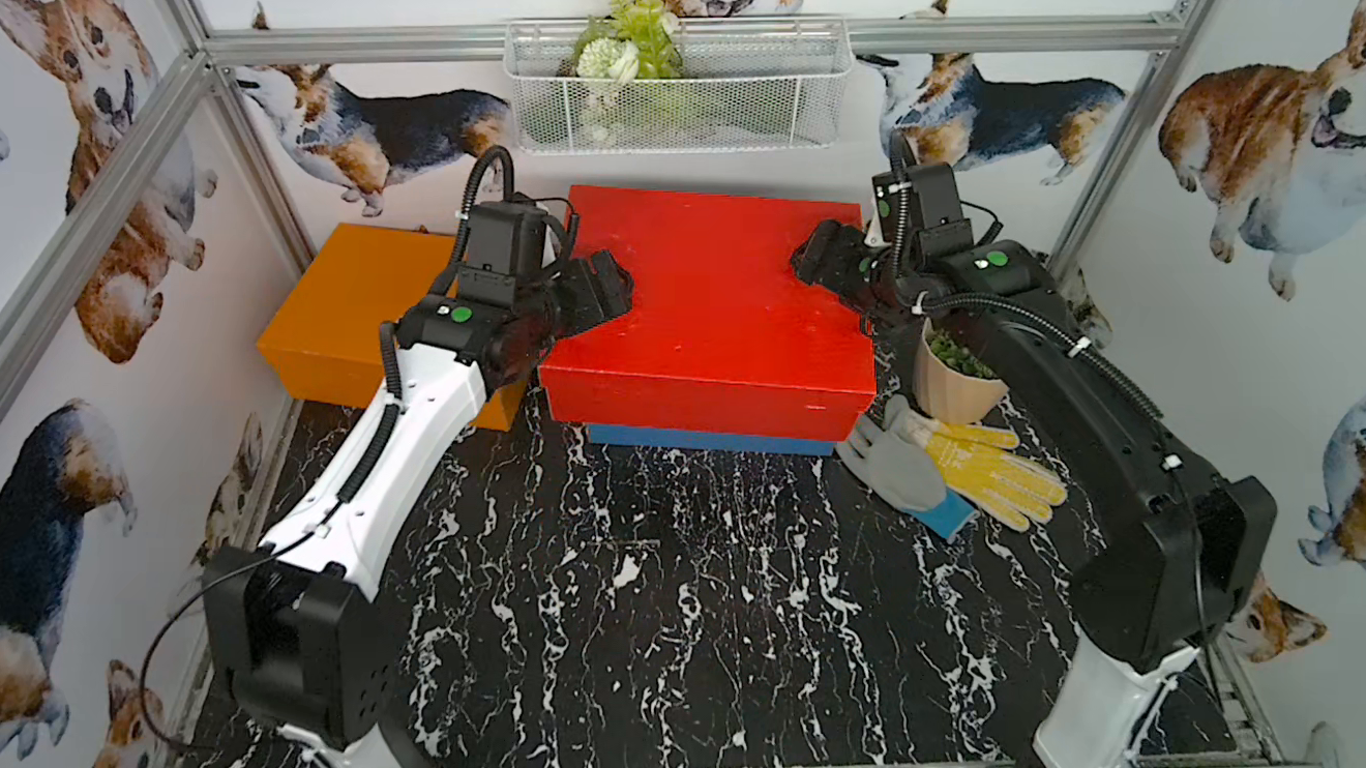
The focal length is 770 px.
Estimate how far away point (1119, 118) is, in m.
1.059
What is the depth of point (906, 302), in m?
0.626
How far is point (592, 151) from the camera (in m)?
0.927
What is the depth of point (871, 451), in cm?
100.4
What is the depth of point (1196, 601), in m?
0.441
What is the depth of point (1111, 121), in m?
1.061
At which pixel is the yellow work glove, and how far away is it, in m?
(969, 461), 1.019 m
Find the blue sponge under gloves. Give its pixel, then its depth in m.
(952, 513), 0.974 m
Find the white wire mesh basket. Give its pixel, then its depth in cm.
(775, 83), 85.7 cm
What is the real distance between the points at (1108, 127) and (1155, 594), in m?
0.822
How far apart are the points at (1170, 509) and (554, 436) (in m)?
0.750
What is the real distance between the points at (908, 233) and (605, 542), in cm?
53.9
